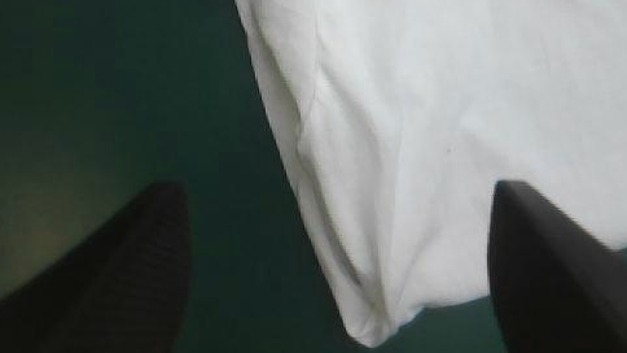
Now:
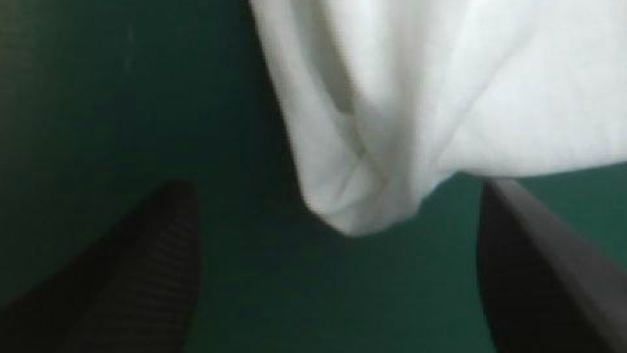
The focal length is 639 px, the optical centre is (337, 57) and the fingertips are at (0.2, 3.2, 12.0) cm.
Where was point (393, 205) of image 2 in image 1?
[386, 327]
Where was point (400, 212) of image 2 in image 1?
[390, 329]
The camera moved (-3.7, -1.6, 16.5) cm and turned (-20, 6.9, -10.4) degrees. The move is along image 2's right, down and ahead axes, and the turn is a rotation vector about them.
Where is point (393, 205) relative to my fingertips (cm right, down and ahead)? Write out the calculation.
Match in image 1: (386, 327)
Lens distortion: small
With the camera's turn undone = (386, 327) rotated by (20, -6.9, 10.4) degrees = (281, 88)
Parallax in y = 88 - 205 = -117 px
Pixels from centre = 88 - 57 = 31 px
Depth = (focal length · move down - pixels from centre · move ahead) / parallax = (639 · (-1.6) - 31 · 16.5) / (-117) = (-1022.4 - 511.5) / (-117) = -1533.9 / (-117) = 13.1 cm
Right of the camera = (x - centre x) · depth / focal length = (393 - 337) · 13.1 / 639 = 1.1 cm
Down from the camera = (y - centre y) · depth / focal length = (205 - 57) · 13.1 / 639 = 3.0 cm
Offset = (right, down, depth) - fingertips = (1.1, 3.0, 13.1) - (0.2, 3.2, 12.0) = (0.9, -0.2, 1.1) cm
Between the fingers? maybe
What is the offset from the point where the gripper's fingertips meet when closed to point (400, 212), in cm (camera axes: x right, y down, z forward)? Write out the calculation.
Match in image 1: (390, 329)
Lens distortion: small
With the camera's turn undone = (390, 329) rotated by (20, -6.9, 10.4) degrees = (285, 90)
Parallax in y = 90 - 212 = -122 px
Pixels from centre = 90 - 57 = 33 px
Depth = (focal length · move down - pixels from centre · move ahead) / parallax = (639 · (-1.6) - 33 · 16.5) / (-122) = (-1022.4 - 544.5) / (-122) = -1566.9 / (-122) = 12.8 cm
Right of the camera = (x - centre x) · depth / focal length = (400 - 337) · 12.8 / 639 = 1.3 cm
Down from the camera = (y - centre y) · depth / focal length = (212 - 57) · 12.8 / 639 = 3.1 cm
Offset = (right, down, depth) - fingertips = (1.3, 3.1, 12.8) - (0.2, 3.2, 12.0) = (1.1, -0.1, 0.8) cm
Between the fingers? maybe
